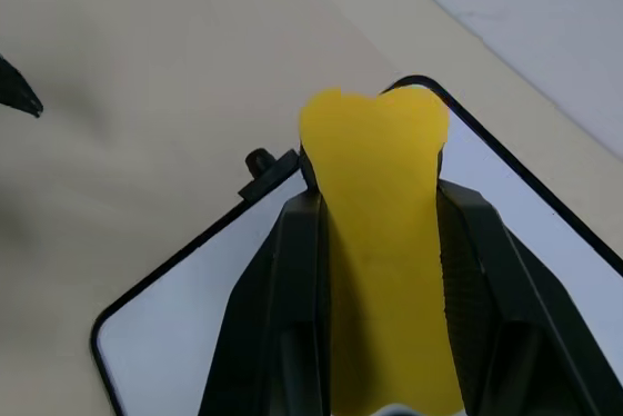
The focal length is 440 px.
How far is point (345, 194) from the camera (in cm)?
9.2
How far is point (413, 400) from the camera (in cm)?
8.7
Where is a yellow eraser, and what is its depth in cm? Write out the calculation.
Location: (377, 259)
Edges: (373, 97), (388, 405)
Size in pixels = sqrt((388 - 373)^2 + (405 - 97)^2) = 308 px
Actual size ≈ 6.5 cm
Distance from the camera = focal length * actual size / size in pixels = 440 * 6.5 / 308 = 9.3 cm
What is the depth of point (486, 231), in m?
0.07
